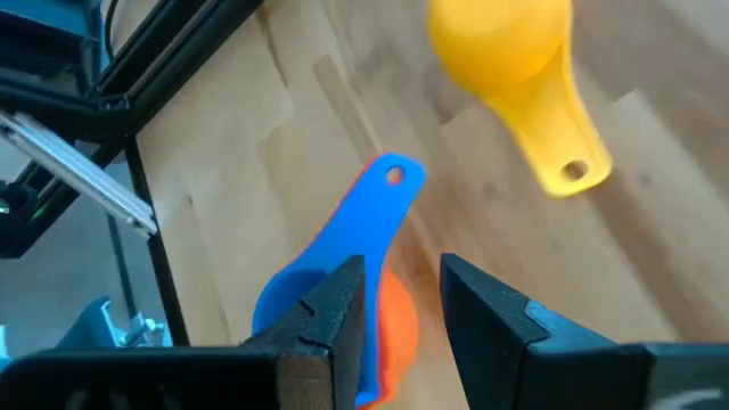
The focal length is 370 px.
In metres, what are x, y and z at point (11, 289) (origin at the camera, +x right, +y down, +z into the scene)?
(-1.744, 0.411, 1.770)

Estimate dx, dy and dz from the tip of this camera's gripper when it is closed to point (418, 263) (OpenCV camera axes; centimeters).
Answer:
(1.8, 1.7, 11.3)

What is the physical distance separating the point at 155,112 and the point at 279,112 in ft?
0.526

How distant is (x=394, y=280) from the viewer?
21.5 centimetres

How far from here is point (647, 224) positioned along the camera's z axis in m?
0.170

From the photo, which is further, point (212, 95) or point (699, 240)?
point (212, 95)

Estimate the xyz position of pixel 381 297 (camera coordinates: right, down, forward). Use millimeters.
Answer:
(5, 45, 178)

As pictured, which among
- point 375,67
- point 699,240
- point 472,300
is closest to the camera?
point 472,300

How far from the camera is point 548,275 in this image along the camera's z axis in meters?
0.188

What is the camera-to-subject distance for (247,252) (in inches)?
11.39

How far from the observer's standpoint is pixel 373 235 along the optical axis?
0.173 m

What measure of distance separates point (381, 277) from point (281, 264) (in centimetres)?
12.6

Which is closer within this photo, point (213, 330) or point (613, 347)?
point (613, 347)

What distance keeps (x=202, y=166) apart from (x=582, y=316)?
304 mm

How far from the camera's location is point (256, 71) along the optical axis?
0.300 m

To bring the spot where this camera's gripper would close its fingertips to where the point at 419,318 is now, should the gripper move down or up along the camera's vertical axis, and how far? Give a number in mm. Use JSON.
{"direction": "down", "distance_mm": 49}

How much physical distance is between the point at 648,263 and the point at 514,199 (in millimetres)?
66

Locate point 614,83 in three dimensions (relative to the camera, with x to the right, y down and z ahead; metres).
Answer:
(0.120, -0.060, 0.180)

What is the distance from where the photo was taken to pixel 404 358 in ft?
0.634

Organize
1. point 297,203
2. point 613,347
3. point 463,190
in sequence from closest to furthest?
point 613,347 → point 463,190 → point 297,203

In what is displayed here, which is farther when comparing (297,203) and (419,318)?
(297,203)

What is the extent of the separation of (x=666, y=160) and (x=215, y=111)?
31.8 centimetres

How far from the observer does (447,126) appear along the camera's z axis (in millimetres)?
220

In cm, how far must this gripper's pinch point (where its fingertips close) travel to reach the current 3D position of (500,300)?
3.8

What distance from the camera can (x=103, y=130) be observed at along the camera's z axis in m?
0.352

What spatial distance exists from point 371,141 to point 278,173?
8.2 centimetres

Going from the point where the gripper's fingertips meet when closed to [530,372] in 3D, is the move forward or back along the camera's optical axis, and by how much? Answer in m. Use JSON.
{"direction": "back", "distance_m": 0.052}
